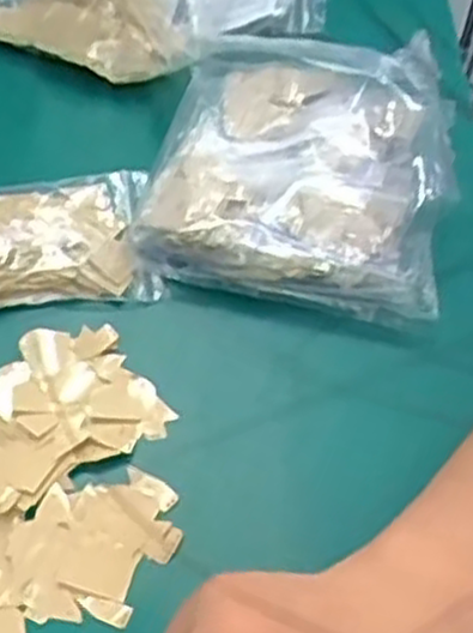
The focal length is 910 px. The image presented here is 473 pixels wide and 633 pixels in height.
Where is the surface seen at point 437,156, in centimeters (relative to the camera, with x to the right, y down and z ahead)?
(9.8, -7.7, 46.2)

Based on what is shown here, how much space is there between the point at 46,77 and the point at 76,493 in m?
0.266

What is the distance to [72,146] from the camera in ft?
1.780

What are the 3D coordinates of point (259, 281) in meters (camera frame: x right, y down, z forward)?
(0.011, -0.017, 0.446)

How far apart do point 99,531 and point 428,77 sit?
11.67 inches

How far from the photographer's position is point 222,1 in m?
0.552

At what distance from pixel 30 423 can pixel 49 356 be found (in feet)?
0.131

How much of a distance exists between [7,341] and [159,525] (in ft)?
0.399

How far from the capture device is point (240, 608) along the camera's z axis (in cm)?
24.9

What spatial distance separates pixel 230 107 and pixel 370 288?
136mm

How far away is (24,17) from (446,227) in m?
0.267

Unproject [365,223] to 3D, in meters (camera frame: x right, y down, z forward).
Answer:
(0.061, -0.044, 0.448)

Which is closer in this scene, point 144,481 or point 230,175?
point 144,481

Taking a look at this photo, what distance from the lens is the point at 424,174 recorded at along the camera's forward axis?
45.4cm

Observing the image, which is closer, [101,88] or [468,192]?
[468,192]

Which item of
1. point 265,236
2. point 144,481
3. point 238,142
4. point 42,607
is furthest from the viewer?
point 238,142

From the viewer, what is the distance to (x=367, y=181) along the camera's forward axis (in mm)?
457

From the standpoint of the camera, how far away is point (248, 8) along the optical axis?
1.815 ft

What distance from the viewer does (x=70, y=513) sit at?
0.379 meters

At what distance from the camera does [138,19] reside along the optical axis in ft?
1.699

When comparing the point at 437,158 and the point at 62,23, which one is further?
the point at 62,23

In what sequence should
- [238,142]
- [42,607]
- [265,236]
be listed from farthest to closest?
1. [238,142]
2. [265,236]
3. [42,607]

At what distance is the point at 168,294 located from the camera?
1.483 ft
